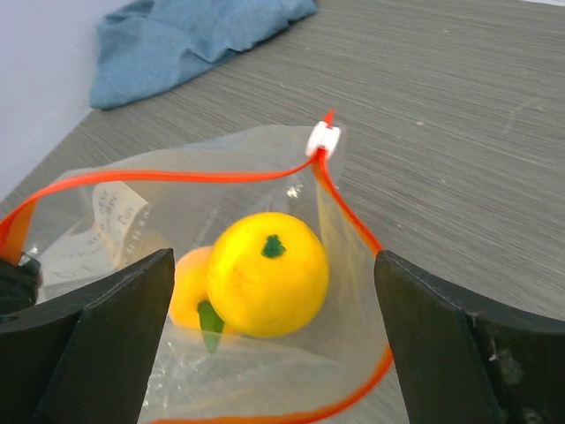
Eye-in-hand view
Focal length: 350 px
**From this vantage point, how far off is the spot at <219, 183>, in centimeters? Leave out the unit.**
40.9

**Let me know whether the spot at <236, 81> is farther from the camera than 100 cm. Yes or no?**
no

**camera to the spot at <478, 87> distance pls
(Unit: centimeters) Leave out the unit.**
37.2

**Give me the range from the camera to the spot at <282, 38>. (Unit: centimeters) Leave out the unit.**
50.2

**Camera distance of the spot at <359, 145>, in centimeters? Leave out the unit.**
38.2

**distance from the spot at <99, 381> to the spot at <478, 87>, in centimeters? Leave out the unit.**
42.9

